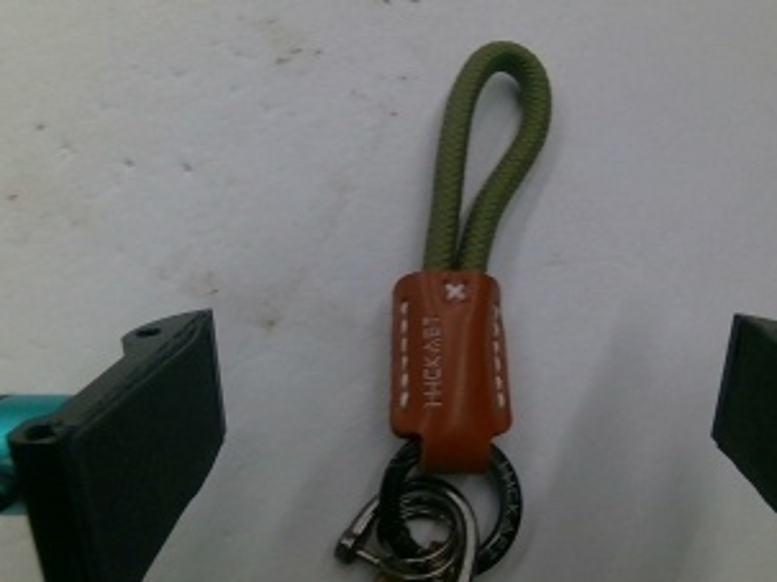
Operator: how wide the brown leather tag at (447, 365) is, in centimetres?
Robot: about 2.2 centimetres
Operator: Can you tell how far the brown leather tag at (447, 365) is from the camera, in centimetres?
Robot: about 10.7 centimetres
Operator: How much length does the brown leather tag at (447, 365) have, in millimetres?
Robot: about 39 millimetres
